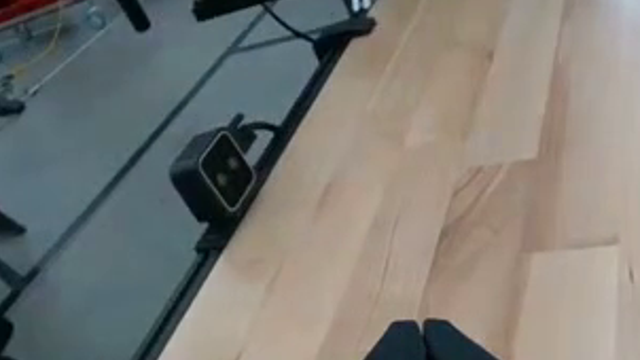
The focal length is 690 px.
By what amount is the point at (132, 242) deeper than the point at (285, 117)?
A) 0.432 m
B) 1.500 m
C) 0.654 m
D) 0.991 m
B

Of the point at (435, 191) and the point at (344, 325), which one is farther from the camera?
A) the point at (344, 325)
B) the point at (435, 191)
B

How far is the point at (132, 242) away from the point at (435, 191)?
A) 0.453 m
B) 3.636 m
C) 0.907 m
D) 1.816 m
D

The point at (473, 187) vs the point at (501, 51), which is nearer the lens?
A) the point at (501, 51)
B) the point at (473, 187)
B

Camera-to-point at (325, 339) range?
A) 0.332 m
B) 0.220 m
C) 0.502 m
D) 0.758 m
A

